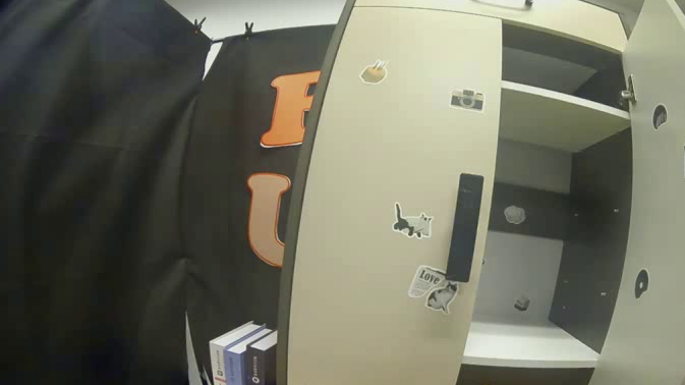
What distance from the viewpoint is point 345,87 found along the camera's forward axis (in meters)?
0.477

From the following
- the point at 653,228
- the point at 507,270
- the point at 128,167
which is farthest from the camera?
the point at 128,167

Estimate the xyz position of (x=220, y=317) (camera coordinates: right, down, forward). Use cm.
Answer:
(-48.9, 51.6, 110.5)

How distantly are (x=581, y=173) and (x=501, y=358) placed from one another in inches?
19.69

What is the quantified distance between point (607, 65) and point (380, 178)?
1.714 feet

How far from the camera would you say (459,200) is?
0.377 m

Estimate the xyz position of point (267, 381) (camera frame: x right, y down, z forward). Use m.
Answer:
(-0.155, 0.380, 0.492)

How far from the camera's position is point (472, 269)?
15.19 inches

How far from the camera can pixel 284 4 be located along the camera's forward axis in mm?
1241

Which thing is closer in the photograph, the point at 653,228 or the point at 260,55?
the point at 653,228

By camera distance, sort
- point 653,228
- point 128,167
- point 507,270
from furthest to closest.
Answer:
point 128,167 → point 507,270 → point 653,228

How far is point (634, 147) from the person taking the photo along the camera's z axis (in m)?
0.352

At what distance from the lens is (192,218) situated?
46.07 inches

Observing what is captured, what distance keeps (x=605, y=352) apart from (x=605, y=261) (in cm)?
19.0

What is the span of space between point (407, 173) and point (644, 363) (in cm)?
44.4

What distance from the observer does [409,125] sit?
44.2 centimetres

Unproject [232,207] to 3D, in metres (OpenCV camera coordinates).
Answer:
(-0.400, 0.050, 1.134)

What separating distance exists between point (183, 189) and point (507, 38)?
1.201 m

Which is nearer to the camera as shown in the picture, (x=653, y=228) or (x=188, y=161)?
(x=653, y=228)

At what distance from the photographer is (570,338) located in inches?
17.55

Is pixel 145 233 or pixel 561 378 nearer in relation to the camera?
pixel 561 378

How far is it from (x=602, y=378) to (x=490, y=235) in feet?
1.450

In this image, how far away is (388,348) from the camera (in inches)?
15.80
